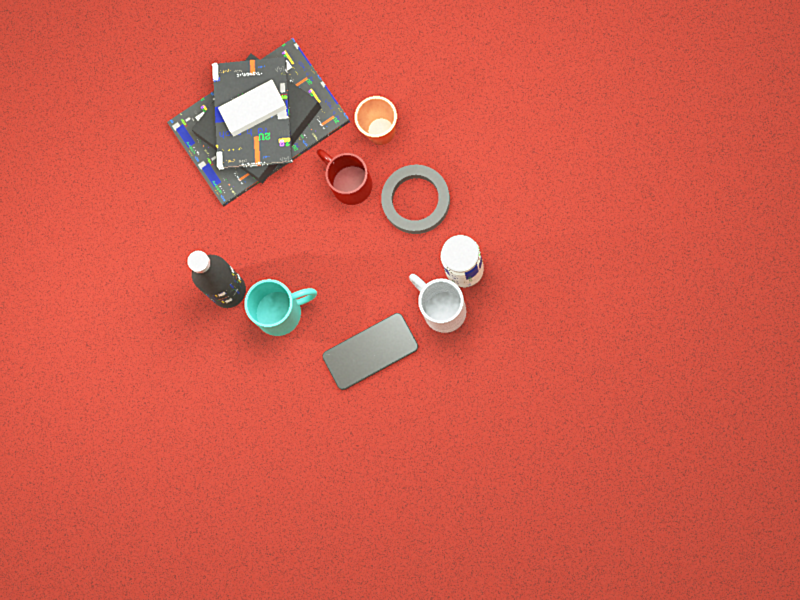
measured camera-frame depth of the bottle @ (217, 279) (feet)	8.5
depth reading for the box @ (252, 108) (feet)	8.9
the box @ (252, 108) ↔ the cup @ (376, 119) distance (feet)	0.7
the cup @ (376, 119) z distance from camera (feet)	9.1
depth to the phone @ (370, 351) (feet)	8.8
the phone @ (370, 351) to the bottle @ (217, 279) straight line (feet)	0.9
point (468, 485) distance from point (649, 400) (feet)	1.0
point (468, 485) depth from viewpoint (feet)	8.7
